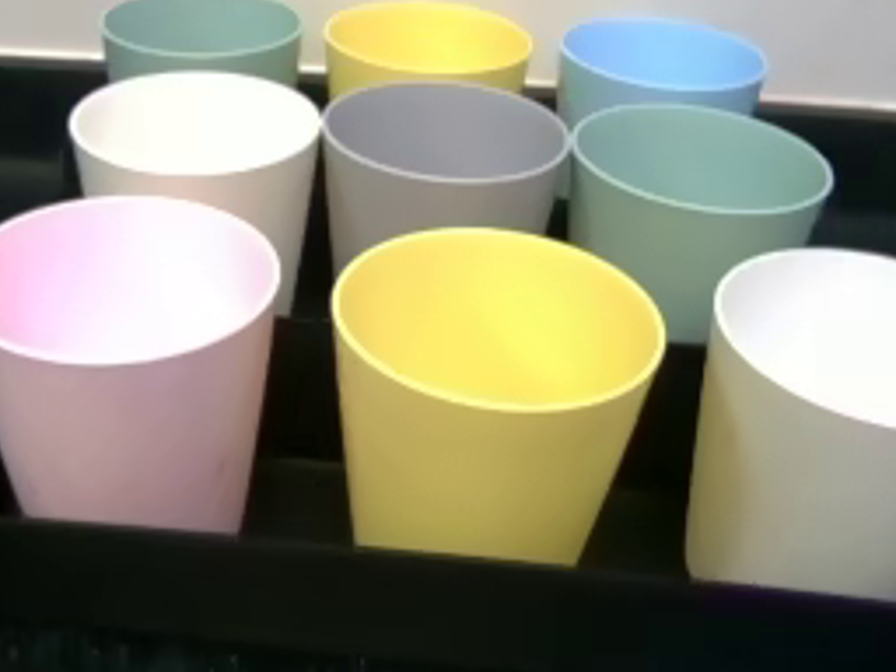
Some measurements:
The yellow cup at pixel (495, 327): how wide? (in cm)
6.8 cm.
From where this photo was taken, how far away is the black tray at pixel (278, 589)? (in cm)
27.1 cm.
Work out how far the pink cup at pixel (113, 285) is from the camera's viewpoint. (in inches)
11.8 in.
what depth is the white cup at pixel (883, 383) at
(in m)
0.289 m.
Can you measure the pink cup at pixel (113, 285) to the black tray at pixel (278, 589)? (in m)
0.092 m.
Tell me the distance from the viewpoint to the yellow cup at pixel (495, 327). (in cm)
30.3 cm.
